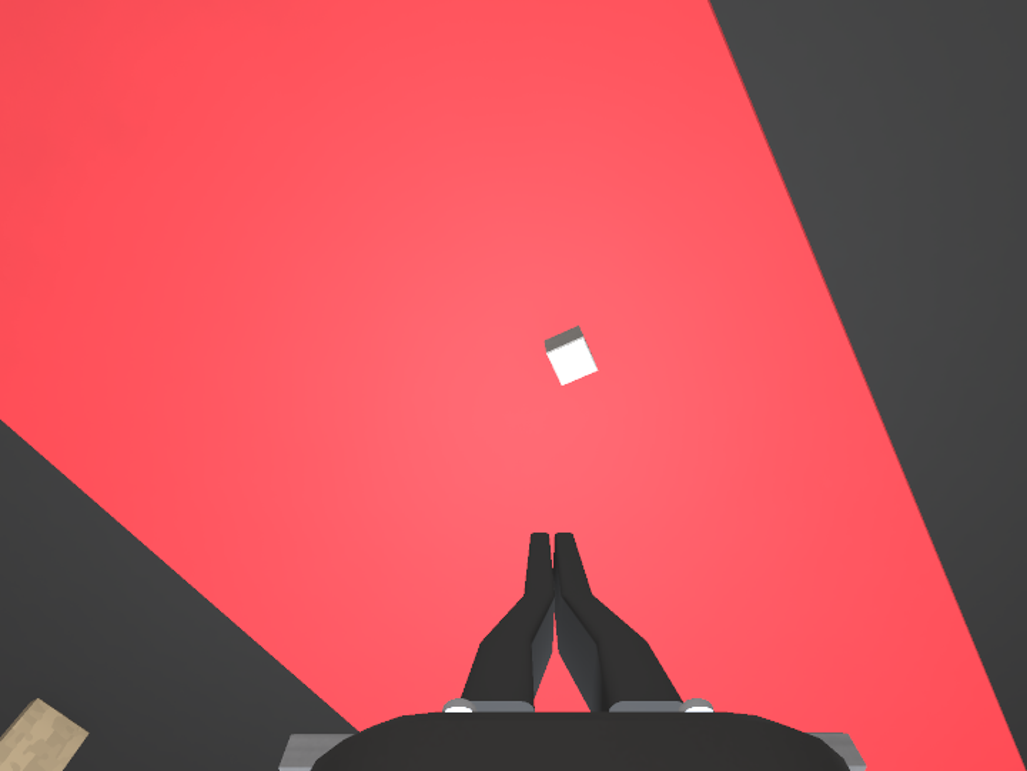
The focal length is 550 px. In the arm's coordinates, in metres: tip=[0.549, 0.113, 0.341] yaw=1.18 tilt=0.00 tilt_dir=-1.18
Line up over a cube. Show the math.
Cube: pixel (569, 356)
Going straight down, the gripper lands at: (523, 269)
Gap right in the image ≈ 0.036 m
Gap up in the image ≈ -0.061 m
Image right, in the arm's axes = (cos(yaw), sin(yaw)) = (cos(1.18), sin(1.18)) = (0.381, 0.925)
Image up, in the arm's axes = (-sin(yaw), cos(yaw)) = (-0.925, 0.381)
Move = gap right · image right + gap up · image up = 0.036 · (0.381, 0.925) + (-0.061) · (-0.925, 0.381) = (0.070, 0.010) m
New position = tip + move = (0.549, 0.113) + (0.070, 0.010) = (0.619, 0.123) m
Length of the move = √(0.070² + 0.010²) = 0.071 m
Already lined up (within 0.02 m)? 0.071 ≥ 0.02, so no
